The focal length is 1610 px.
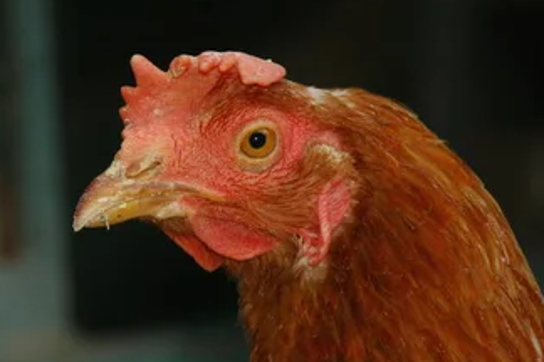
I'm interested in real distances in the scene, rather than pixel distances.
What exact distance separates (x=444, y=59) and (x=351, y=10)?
1.12 ft

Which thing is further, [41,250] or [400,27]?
[400,27]

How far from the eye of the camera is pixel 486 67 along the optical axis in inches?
214

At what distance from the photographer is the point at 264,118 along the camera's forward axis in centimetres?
164

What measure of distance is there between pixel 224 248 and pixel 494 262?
0.28 m

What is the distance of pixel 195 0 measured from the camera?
4878 mm

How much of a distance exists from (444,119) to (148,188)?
3719 millimetres

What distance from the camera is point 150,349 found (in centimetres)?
310

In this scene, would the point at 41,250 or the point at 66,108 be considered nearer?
the point at 41,250

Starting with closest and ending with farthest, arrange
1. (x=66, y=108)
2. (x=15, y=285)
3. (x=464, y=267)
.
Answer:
(x=464, y=267), (x=15, y=285), (x=66, y=108)

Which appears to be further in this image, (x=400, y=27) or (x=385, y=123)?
(x=400, y=27)

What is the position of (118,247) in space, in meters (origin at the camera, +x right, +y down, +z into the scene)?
(-0.49, 0.21, 5.11)

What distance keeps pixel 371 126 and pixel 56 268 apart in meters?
1.59

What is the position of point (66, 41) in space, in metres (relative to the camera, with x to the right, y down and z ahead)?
(-0.60, -0.41, 4.69)

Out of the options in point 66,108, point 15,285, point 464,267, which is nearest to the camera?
point 464,267

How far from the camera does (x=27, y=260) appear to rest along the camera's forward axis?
310 centimetres

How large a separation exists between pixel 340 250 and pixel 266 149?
13 cm

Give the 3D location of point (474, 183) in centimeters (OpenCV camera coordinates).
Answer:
(21, 0, 166)

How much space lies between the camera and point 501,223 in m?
1.65

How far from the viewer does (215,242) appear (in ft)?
5.50

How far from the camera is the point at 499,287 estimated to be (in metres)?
1.62

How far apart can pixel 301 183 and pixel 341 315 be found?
0.14m

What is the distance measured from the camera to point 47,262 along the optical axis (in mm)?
3114
